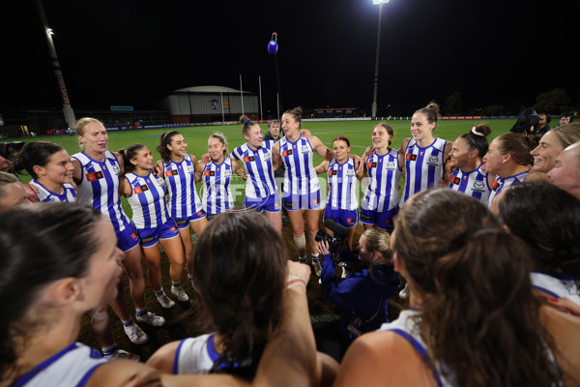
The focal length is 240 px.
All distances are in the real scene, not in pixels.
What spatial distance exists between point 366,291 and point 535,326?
4.16 ft

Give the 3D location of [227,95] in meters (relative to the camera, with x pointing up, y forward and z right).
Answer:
(24.13, 59.25, -15.33)

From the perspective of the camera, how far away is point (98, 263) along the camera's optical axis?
1086 mm

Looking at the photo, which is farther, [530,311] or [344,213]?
[344,213]

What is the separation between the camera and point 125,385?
774 millimetres

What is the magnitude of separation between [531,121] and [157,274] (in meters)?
7.53

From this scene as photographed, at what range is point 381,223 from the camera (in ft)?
13.5

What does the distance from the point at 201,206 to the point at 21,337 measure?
132 inches

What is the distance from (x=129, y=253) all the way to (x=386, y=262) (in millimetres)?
3038

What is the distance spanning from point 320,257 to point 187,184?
276 centimetres

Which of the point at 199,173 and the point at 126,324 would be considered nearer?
the point at 126,324

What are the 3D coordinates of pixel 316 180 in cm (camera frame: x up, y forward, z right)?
(25, 464, 51)

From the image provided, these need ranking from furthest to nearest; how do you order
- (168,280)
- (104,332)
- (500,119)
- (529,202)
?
(500,119), (168,280), (104,332), (529,202)

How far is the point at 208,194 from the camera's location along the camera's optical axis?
15.0 ft

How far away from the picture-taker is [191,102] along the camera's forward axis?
56.5m

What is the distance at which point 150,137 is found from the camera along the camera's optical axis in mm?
24531

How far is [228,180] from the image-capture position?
14.6 feet

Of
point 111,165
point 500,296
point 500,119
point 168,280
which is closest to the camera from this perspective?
point 500,296

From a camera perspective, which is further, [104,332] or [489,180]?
[489,180]

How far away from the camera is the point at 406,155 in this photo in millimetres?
4031

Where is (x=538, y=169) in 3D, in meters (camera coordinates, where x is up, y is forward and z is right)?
(0.25, 2.50, 2.58)

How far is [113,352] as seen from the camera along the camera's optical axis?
8.61ft

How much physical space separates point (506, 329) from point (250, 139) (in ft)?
13.9
